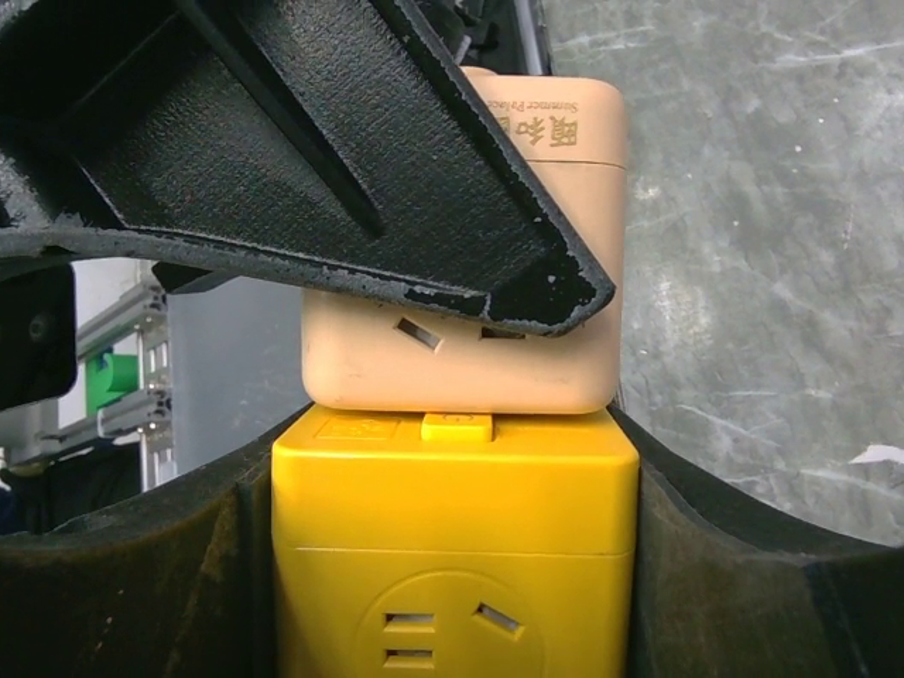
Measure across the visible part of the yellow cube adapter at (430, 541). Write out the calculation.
Physical size ≈ 5.5 cm
Opposite edges: (274, 541), (633, 541)
Apparent size = 633 − 274 = 359 px
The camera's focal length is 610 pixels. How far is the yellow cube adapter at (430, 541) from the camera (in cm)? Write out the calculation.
Depth = focal length × physical size / apparent size = 610 × 5.5 / 359 = 9.3 cm
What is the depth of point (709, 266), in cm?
31.9
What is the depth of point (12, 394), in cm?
15.8
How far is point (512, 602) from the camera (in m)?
0.09
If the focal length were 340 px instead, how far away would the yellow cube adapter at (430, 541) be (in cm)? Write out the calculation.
Depth = focal length × physical size / apparent size = 340 × 5.5 / 359 = 5.2 cm
